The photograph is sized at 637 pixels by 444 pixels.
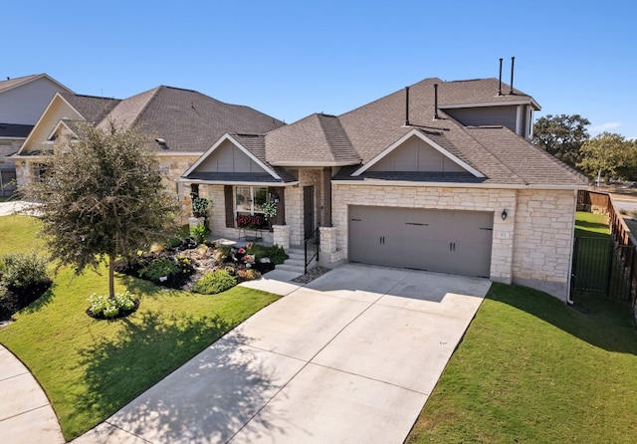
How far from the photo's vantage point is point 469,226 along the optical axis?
528 inches

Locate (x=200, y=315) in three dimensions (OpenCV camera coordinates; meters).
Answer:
(-3.07, 2.42, 11.01)

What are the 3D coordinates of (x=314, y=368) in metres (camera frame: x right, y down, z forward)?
(-0.09, 2.90, 8.34)

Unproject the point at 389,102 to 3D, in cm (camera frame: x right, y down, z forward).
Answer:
(331, -559, 1969)

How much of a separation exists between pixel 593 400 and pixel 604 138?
5122cm

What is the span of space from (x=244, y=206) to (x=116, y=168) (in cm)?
759

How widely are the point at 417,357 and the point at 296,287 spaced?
16.9 feet

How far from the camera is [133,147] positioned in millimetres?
10766

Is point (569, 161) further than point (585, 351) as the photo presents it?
Yes

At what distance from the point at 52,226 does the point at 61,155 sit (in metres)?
1.78

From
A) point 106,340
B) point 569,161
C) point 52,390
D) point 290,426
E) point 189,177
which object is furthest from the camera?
point 569,161

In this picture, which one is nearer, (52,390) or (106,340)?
(52,390)

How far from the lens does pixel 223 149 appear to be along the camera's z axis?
1694 centimetres

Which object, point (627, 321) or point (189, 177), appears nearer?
point (627, 321)

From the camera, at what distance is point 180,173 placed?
2111cm

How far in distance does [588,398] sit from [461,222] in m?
6.81

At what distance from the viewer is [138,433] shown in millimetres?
6758

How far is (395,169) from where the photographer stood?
14.6 m

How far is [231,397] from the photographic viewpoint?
7.57m

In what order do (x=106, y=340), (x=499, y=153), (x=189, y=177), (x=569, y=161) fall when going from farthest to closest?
(x=569, y=161) > (x=189, y=177) > (x=499, y=153) > (x=106, y=340)

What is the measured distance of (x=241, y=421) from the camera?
690 centimetres

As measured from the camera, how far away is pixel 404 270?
47.5 ft

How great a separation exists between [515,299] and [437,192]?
3.95 m
